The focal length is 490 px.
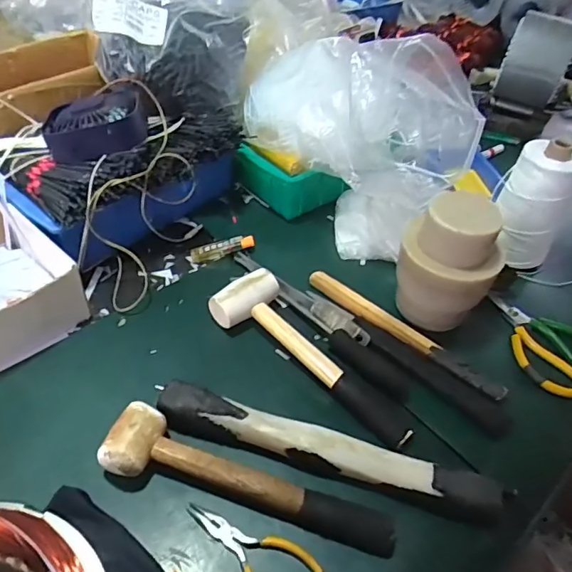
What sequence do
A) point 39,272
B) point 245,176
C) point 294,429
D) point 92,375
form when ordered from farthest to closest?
point 245,176 → point 39,272 → point 92,375 → point 294,429

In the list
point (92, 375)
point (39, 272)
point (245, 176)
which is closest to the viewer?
point (92, 375)

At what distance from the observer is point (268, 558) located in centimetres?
40.6

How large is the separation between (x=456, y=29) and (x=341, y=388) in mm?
1197

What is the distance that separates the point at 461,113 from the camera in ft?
2.141

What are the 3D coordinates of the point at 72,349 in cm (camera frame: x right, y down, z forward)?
(-23.7, 7.1, 54.7)

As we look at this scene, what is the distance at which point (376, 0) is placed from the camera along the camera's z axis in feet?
4.783

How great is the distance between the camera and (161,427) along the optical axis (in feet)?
1.476

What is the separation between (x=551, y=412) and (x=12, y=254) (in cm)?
66.4

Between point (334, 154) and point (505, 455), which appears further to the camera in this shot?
point (334, 154)

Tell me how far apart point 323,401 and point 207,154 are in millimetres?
358

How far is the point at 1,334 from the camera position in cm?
50.3

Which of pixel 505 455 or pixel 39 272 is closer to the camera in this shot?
pixel 505 455

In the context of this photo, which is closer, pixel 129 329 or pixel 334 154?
pixel 129 329

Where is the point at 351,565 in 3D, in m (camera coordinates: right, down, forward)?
(0.054, 0.230, 0.406)

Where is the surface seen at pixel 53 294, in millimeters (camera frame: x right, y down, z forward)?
(-249, 9, 527)

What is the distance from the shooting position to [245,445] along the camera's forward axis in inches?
18.60

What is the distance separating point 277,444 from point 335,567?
0.363ft

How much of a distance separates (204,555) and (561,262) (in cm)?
94.9

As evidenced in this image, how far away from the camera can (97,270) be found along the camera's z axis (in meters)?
0.640

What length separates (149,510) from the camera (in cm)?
43.3

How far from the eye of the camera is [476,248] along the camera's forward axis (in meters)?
0.519
